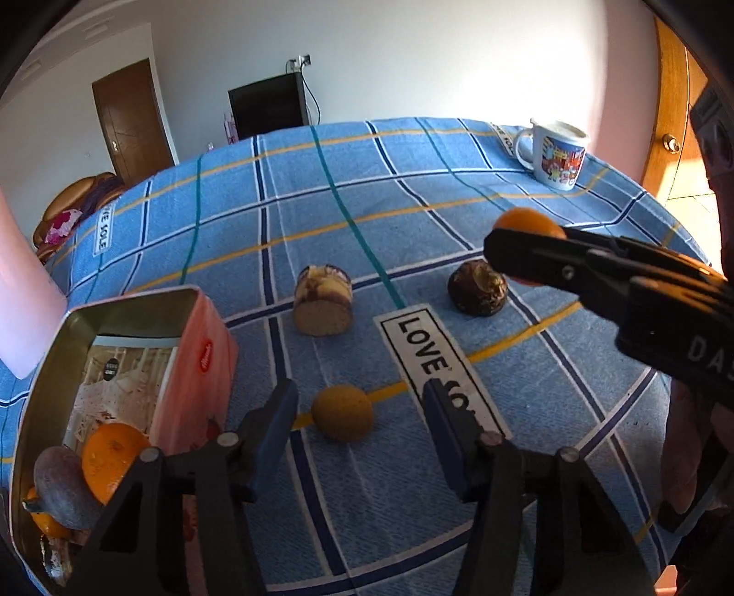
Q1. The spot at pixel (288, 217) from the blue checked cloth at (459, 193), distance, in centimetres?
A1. 18.6

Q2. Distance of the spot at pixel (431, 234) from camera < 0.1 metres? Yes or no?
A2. no

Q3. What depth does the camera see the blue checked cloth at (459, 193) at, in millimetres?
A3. 277

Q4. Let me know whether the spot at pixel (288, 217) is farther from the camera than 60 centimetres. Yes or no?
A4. no

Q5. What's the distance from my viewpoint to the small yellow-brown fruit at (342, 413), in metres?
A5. 0.111

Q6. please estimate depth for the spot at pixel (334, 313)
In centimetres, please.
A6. 14.5

